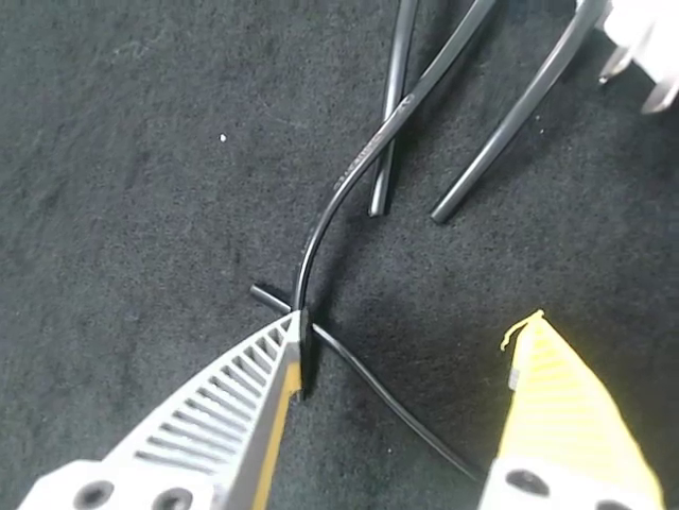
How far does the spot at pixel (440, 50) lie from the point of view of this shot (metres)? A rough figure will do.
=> about 0.14 metres
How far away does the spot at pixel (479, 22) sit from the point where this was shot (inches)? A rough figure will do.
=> about 5 inches
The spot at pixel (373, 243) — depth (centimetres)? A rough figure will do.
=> about 14 centimetres
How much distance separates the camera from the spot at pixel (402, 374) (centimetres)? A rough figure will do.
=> about 14 centimetres
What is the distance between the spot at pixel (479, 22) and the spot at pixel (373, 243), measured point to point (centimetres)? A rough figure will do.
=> about 7 centimetres
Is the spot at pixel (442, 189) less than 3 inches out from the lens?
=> no
